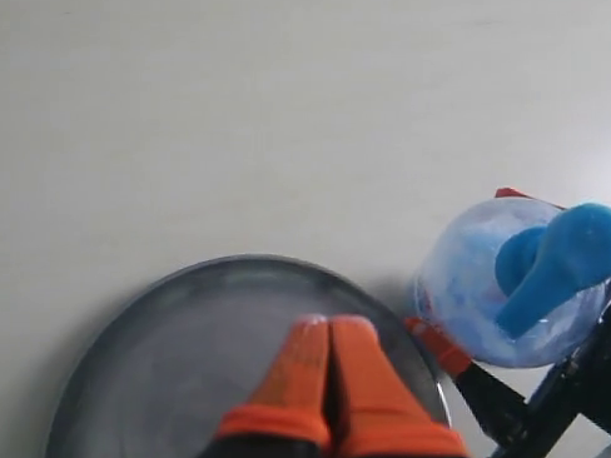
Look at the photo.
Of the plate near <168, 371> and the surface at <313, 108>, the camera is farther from the surface at <313, 108>.
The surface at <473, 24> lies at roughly 0.629 m from the camera.
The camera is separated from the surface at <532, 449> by 0.309 m.
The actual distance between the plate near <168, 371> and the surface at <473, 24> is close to 0.459 m.
